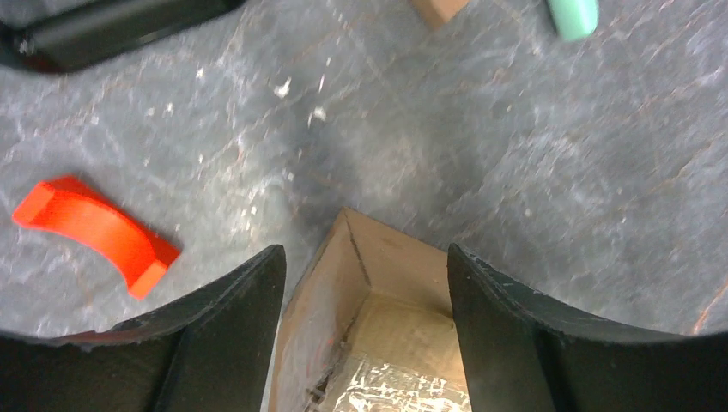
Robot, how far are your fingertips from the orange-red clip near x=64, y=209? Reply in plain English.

Right now, the orange-red clip is 0.170 m from the gripper tips.

